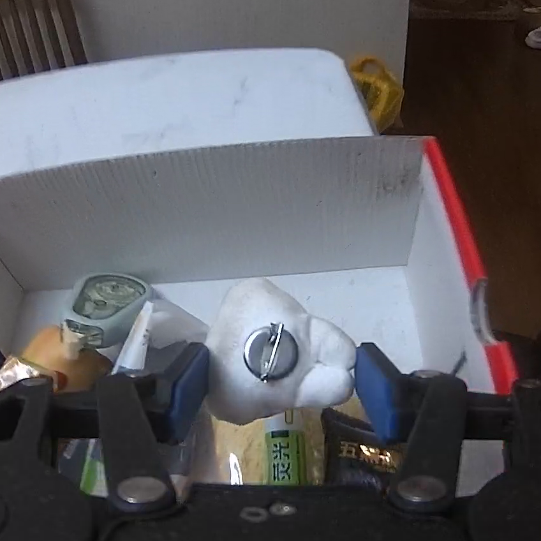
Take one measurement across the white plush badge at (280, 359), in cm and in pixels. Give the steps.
Real size ≈ 3.9 cm
Edges: (279, 289), (281, 410)
Size in pixels = √((281 - 279)² + (410 - 289)²) = 121 px
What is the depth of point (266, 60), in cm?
49.5
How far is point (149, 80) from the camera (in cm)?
48.8
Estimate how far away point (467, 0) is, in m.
2.270
